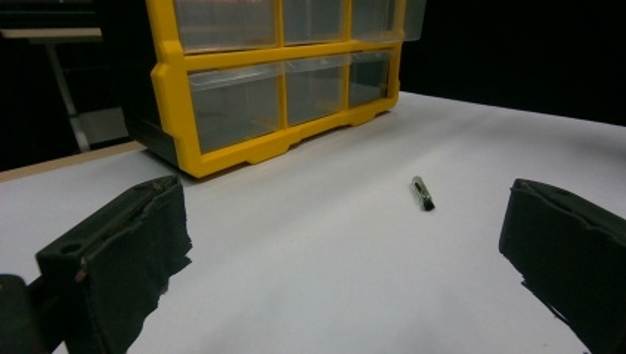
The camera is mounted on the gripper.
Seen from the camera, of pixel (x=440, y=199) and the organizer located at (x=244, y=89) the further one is the organizer located at (x=244, y=89).
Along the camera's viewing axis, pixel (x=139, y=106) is 0.337 m out.
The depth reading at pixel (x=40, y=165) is 0.380 m.
